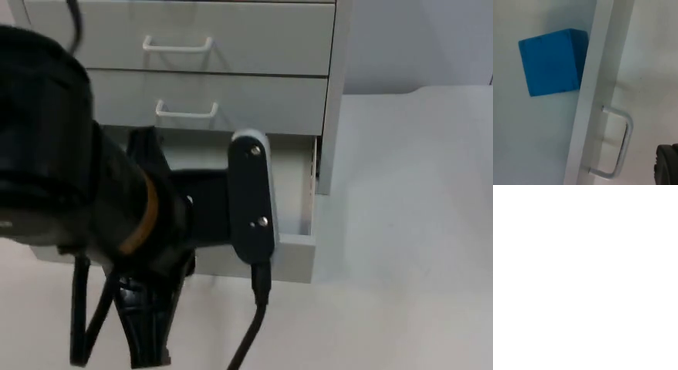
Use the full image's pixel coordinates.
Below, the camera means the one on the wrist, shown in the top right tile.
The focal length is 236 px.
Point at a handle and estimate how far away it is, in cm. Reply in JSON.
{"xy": [623, 145], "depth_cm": 24.3}
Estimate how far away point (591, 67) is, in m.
0.170
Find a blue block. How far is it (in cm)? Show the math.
Position in the image: (552, 62)
Opposite edges: (551, 33), (564, 91)
Size in pixels = √((564 - 551)² + (91 - 33)²) = 59 px
Actual size ≈ 4.9 cm
Distance from the camera = focal length × actual size / size in pixels = 236 × 4.9 / 59 = 19.6 cm
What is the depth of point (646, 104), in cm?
22.5
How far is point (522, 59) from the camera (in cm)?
21.0
